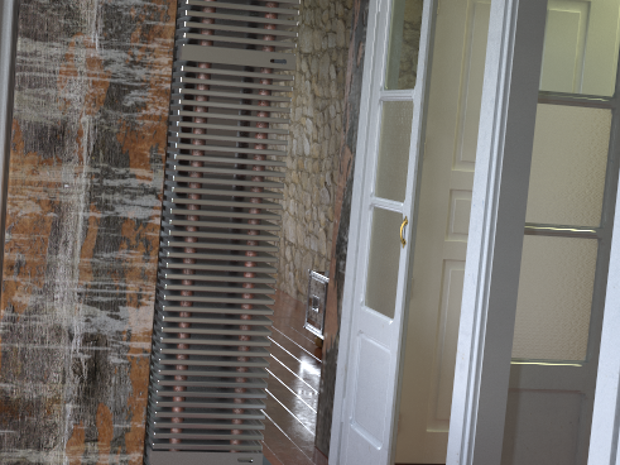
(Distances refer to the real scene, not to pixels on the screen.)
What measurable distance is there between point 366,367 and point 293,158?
5570 millimetres

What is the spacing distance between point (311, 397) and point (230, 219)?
5.07 m

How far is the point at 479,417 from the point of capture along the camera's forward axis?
3.68 m

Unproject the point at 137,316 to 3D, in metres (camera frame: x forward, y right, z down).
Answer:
(1.10, -0.17, 0.08)

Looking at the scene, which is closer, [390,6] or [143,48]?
[143,48]

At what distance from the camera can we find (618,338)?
290 centimetres

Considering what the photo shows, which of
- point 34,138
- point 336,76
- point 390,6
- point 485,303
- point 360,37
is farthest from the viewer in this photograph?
point 336,76

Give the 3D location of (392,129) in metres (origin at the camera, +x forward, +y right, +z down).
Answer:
(4.49, 0.32, -0.41)

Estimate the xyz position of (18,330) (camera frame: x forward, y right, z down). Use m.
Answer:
(1.06, -0.28, 0.10)

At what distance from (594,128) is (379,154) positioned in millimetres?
1025

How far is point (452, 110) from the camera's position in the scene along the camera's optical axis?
4.90 metres

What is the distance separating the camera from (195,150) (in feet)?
3.55

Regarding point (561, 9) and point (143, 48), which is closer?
point (143, 48)

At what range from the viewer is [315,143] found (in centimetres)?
943

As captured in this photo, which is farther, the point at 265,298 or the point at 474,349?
the point at 474,349

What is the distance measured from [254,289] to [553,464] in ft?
9.92

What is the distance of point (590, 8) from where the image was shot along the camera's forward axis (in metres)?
3.76

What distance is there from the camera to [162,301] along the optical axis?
111 cm

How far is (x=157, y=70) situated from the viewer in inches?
42.5

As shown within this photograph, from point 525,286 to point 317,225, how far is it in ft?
18.0

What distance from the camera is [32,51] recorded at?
41.0 inches

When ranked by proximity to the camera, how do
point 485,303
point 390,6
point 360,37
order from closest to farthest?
point 485,303 < point 390,6 < point 360,37

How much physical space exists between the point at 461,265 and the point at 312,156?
4620 millimetres
